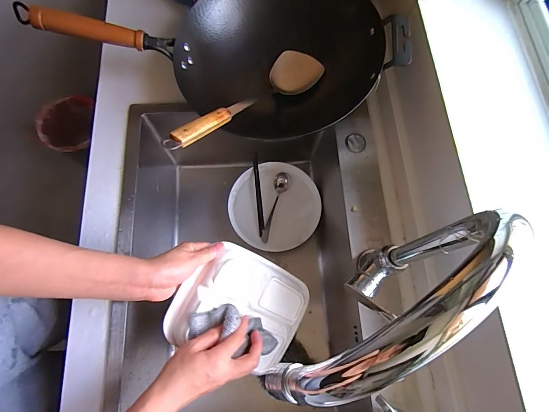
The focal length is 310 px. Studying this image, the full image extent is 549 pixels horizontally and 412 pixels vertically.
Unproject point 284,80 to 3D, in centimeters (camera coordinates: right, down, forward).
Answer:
(1.9, -23.4, 57.3)

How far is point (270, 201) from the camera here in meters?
0.707

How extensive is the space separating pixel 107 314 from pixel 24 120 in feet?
4.170

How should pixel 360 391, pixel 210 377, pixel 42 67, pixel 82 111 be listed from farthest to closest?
pixel 82 111 > pixel 42 67 > pixel 210 377 > pixel 360 391

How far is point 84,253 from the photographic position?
1.244ft

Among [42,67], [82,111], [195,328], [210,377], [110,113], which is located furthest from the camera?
[82,111]

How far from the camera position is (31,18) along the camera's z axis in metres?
0.460

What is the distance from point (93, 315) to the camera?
0.463m

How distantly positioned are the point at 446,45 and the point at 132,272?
0.585 meters

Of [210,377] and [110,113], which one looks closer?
[210,377]

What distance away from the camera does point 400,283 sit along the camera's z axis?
0.494 metres

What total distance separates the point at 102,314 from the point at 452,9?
2.329 ft

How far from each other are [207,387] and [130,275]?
176 mm

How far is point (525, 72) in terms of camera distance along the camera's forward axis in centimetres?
48.5

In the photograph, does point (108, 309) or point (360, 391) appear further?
point (108, 309)

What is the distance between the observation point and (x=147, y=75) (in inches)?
23.11

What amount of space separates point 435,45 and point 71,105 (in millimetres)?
1319

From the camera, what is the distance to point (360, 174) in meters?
0.552

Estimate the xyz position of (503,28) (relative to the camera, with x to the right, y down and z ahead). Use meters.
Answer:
(0.355, -0.275, 0.477)

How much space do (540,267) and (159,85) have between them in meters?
0.717

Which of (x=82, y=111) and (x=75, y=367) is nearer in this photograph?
(x=75, y=367)

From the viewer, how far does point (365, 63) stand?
0.522 meters

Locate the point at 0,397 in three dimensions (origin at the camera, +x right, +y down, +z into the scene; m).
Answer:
(-0.394, 0.274, 0.443)
